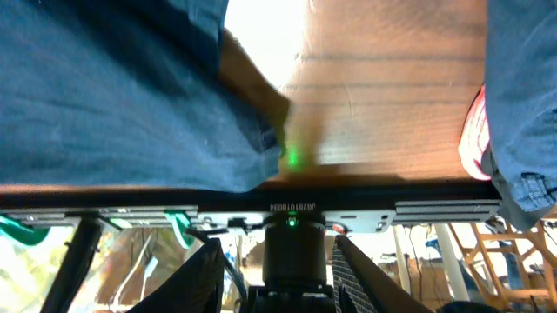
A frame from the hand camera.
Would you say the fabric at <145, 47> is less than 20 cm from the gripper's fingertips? Yes.
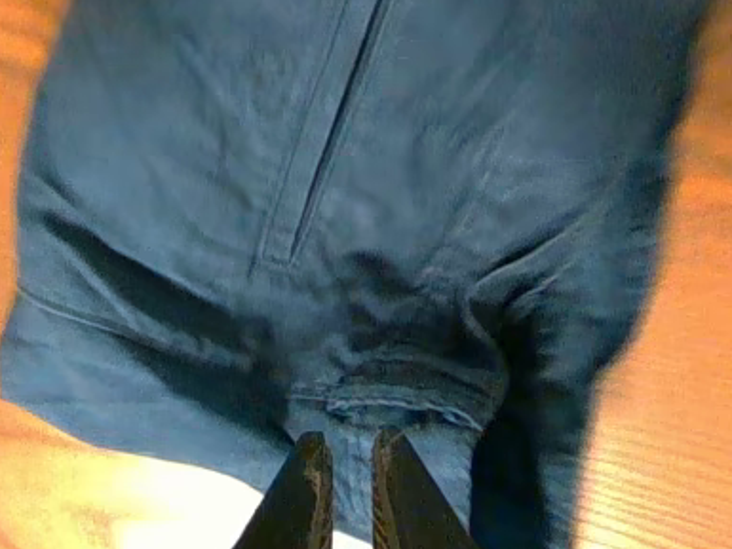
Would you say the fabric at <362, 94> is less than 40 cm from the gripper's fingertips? Yes.
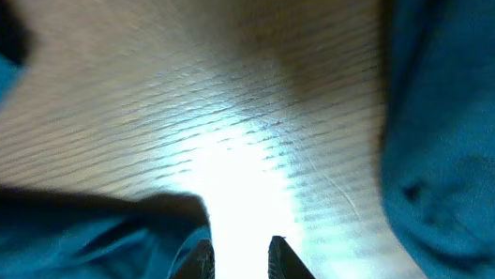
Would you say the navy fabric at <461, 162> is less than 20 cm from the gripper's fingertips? Yes.
